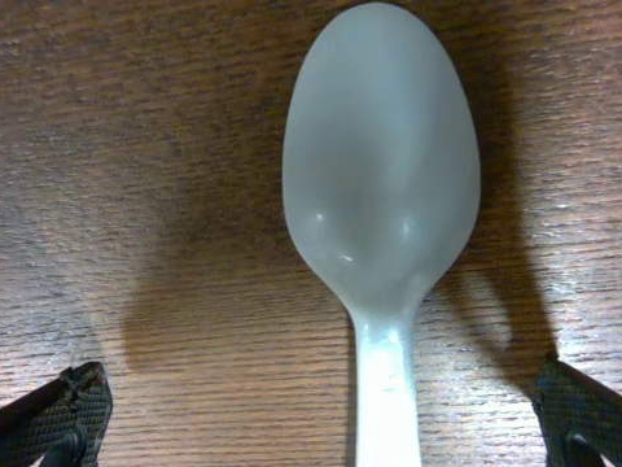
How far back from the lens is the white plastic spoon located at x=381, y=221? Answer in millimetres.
70 mm
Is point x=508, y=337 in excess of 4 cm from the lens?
Yes
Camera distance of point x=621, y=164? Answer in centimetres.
7.6 cm
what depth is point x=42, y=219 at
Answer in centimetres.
8.7 cm
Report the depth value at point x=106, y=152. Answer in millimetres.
80 mm
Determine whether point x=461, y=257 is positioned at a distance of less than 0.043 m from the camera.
No
